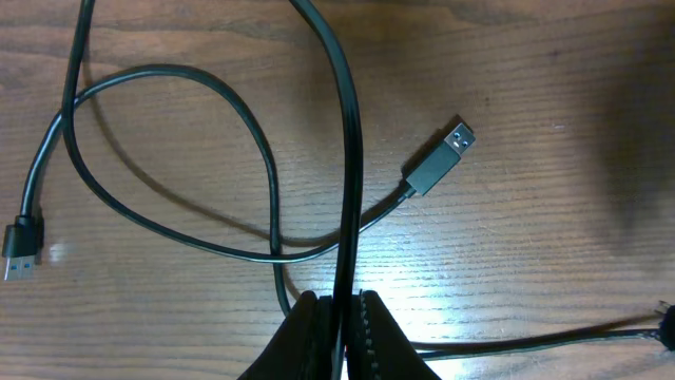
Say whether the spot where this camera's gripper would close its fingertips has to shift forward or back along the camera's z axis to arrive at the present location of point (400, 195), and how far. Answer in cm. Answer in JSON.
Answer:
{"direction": "forward", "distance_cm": 8.3}

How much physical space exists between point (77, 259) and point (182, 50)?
0.449 feet

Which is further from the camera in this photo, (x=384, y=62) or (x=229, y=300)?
(x=229, y=300)

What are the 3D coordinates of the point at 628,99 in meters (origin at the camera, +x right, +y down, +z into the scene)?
(0.142, -0.045, 0.167)

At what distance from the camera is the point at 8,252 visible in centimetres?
19.1

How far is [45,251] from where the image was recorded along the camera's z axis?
0.20m

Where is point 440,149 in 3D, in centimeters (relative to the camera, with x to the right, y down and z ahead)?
(5.0, -2.1, 17.1)

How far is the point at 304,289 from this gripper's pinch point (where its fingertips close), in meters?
0.10

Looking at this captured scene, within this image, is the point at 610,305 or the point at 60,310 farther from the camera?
the point at 60,310

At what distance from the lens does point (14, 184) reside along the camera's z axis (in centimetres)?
19.4

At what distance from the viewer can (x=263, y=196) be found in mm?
186

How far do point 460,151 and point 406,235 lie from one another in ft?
0.17

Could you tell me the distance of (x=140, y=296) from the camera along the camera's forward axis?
0.20 m

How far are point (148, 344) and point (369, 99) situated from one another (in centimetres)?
19.5

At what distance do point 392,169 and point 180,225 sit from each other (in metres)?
0.12

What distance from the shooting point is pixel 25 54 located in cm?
18.2

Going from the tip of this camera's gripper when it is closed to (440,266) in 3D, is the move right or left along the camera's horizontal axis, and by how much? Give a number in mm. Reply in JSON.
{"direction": "right", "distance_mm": 56}

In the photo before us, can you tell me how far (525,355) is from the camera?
0.629 feet

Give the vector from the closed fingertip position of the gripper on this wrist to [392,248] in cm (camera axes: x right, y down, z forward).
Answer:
(3.0, -0.2, 9.1)

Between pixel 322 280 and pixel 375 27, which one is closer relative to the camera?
pixel 375 27

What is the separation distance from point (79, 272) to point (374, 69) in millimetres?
206

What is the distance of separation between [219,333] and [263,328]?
1.05 inches

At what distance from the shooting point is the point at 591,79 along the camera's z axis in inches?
6.56

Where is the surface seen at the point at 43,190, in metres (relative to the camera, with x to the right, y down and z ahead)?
(-0.170, 0.000, 0.194)

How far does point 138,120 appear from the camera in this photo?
18.4cm
